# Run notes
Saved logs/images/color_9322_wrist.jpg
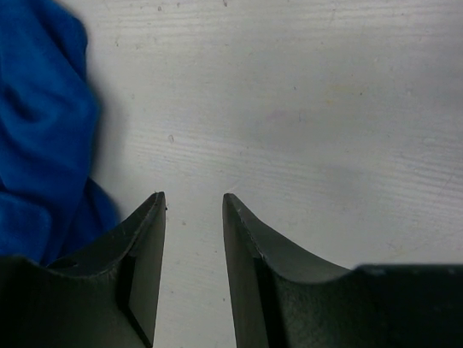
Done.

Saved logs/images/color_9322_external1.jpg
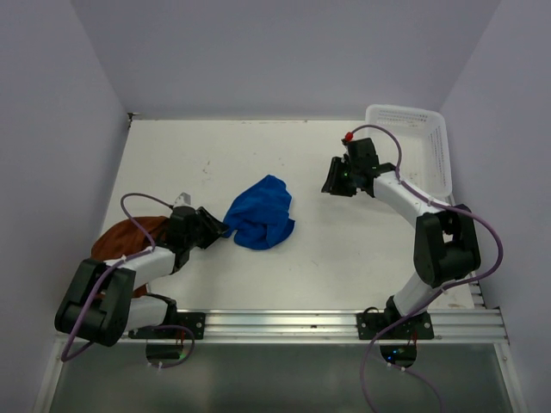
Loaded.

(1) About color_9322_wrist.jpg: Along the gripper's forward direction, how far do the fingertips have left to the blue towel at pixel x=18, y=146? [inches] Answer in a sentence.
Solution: Along the tool axis, the blue towel at pixel x=18, y=146 sits beyond the tool tip by 3.0 inches.
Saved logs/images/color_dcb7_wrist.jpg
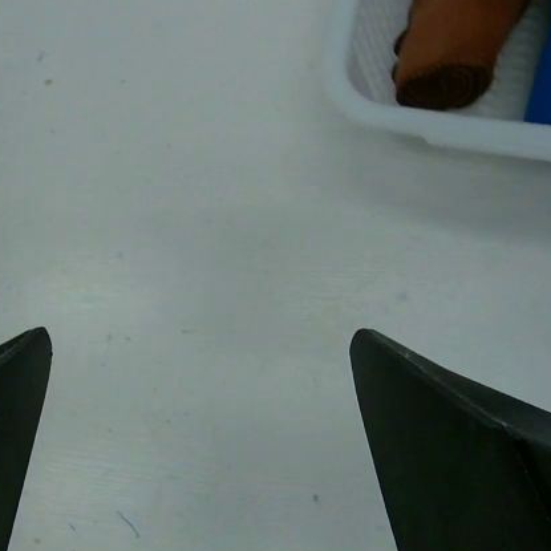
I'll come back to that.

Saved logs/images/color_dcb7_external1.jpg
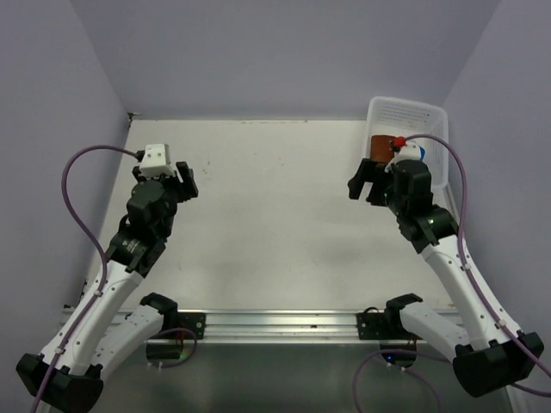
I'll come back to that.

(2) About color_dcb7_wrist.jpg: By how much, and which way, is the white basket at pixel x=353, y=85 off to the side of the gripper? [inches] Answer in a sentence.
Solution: For the fingers to line up with the white basket at pixel x=353, y=85, the hand should shift 3.3 inches right.
